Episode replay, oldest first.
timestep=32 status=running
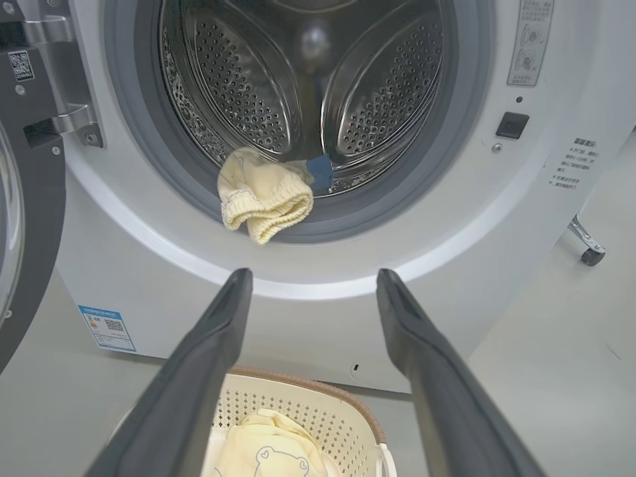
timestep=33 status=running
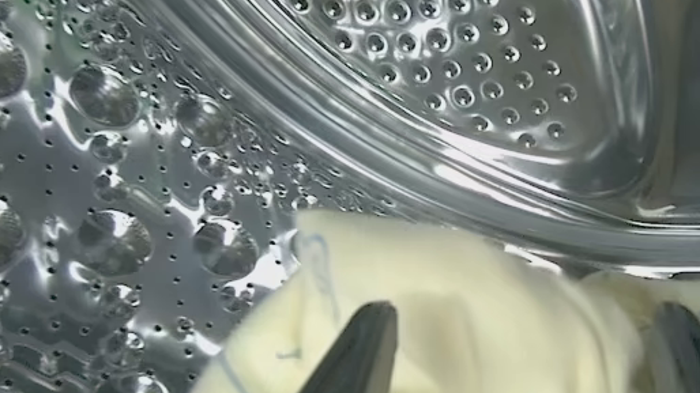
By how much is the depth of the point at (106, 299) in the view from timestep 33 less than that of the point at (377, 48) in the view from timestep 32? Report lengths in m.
0.076 m

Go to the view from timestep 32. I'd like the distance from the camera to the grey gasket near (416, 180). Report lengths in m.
0.320 m

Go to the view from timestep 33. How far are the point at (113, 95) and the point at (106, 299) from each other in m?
0.081 m

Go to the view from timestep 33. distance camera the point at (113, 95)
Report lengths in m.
0.281 m

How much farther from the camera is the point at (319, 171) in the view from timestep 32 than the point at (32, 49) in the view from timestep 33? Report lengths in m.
0.141 m

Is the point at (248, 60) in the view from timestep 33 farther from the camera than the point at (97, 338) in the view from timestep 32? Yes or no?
No

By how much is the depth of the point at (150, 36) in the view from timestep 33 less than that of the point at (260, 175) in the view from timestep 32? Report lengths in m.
0.057 m

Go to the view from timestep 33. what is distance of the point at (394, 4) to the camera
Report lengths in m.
0.302 m

